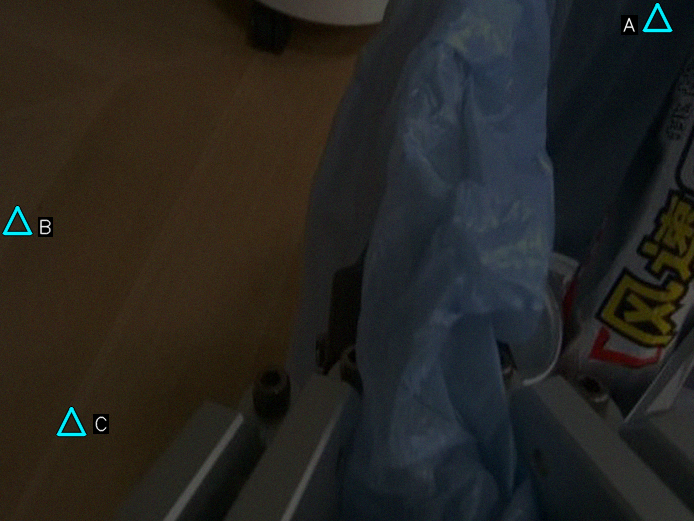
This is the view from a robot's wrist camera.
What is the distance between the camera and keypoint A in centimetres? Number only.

14.4

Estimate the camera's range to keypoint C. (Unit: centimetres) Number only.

42.2

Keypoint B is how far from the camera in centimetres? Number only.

48.4

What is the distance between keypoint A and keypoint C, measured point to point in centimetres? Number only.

49.6

